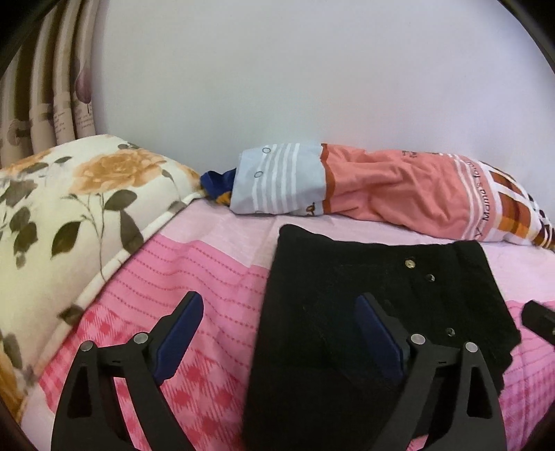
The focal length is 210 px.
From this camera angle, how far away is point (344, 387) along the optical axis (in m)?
0.11

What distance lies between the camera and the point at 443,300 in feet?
0.50

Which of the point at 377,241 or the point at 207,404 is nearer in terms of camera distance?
the point at 207,404

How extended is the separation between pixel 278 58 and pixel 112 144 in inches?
15.52

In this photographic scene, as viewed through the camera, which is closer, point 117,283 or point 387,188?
point 117,283

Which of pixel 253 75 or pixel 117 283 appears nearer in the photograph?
pixel 117 283

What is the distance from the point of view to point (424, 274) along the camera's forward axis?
0.18m

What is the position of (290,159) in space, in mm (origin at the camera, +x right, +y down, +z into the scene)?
(21, -125, 340)

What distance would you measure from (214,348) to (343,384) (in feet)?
0.34

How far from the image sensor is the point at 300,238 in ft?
0.76

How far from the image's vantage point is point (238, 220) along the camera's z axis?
0.32 meters

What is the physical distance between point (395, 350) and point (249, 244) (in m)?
0.23

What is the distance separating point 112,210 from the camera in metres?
0.22

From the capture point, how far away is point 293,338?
148 millimetres

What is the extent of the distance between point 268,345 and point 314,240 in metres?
0.12

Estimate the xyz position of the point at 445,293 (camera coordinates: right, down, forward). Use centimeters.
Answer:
(16.3, 5.7, 15.5)

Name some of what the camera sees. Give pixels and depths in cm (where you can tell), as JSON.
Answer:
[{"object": "pink bedsheet", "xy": [208, 260], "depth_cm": 24.0}, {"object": "floral pillow", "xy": [69, 215]}, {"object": "black pants", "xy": [347, 271], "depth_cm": 19.7}]

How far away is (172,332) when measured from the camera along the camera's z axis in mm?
73
